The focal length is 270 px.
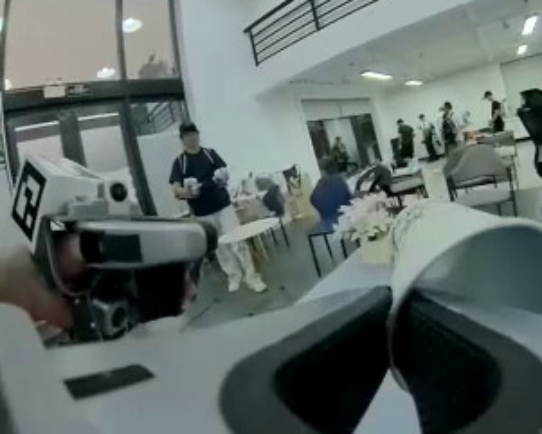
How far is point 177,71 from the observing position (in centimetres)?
425.2

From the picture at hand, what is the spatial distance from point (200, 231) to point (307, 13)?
14.807 feet

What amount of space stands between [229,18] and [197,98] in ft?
5.41

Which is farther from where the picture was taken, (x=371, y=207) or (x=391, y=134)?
(x=391, y=134)

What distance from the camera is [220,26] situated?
4239 mm

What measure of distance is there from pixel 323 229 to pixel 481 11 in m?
3.34

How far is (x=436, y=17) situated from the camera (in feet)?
7.38

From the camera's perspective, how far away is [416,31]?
8.928 ft

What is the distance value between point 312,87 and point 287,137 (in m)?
1.41

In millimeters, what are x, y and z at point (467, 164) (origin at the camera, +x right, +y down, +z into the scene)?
(1530, -373, 1753)

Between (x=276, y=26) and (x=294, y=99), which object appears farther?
(x=294, y=99)

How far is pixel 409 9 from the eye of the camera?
92.90 inches

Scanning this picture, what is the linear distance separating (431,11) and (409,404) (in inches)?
140.09

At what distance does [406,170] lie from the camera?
333.2 cm

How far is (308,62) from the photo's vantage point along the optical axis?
3771 millimetres

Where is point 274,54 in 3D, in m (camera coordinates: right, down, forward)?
(-0.116, -2.672, 4.253)

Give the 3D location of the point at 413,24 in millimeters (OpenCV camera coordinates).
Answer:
(1553, -2358, 2461)

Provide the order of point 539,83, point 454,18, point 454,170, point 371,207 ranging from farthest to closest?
1. point 539,83
2. point 454,18
3. point 454,170
4. point 371,207

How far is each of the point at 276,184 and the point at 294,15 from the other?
8.926 feet

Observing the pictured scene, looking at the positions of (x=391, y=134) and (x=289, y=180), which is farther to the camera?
(x=391, y=134)

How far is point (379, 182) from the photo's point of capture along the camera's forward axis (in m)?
3.08

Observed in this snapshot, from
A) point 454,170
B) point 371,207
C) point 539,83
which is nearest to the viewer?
point 371,207

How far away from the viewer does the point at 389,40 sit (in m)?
3.03
